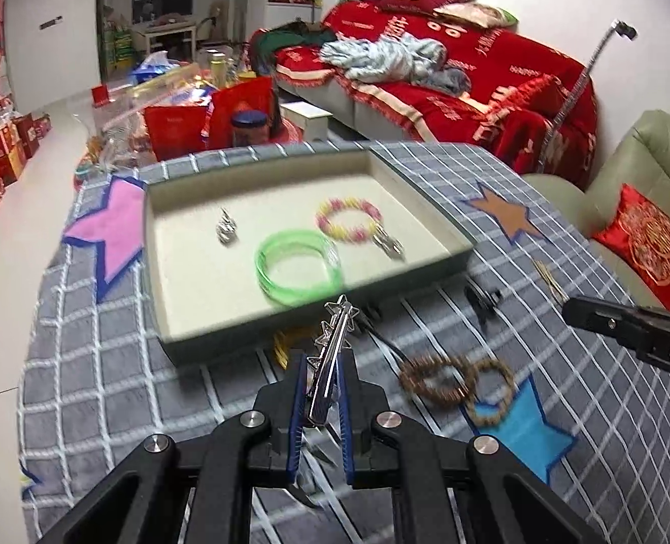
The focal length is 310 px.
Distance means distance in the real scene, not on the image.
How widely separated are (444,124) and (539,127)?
0.392 m

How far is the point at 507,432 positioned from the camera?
0.627ft

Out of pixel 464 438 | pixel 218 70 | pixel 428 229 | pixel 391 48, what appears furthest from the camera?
pixel 391 48

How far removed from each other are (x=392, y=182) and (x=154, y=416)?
355 mm

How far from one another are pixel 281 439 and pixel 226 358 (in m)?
0.154

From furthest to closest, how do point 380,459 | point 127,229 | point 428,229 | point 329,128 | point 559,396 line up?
point 329,128 → point 428,229 → point 127,229 → point 559,396 → point 380,459

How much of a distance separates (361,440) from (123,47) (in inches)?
241.73

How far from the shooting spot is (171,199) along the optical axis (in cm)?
30.7

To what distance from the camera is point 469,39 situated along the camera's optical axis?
1334 millimetres

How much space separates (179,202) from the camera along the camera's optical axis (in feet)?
1.026

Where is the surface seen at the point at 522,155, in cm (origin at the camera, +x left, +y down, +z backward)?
(-60.7, -37.6, -82.9)

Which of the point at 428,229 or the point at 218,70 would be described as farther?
the point at 218,70

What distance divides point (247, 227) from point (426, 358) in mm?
208

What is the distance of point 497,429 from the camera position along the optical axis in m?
0.193

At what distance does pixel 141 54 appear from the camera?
361.0 cm

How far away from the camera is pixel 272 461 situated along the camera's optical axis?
0.205 ft

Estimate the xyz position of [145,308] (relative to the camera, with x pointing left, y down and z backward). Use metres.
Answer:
(0.155, 0.030, -0.223)

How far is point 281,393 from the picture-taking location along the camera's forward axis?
3.47 inches

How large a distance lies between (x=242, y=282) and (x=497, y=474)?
0.236m

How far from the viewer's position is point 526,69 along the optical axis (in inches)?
45.10

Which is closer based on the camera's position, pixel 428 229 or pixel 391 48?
pixel 428 229

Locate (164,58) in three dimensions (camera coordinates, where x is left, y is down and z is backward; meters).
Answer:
(0.559, -0.722, -0.749)

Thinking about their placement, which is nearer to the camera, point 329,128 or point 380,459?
point 380,459
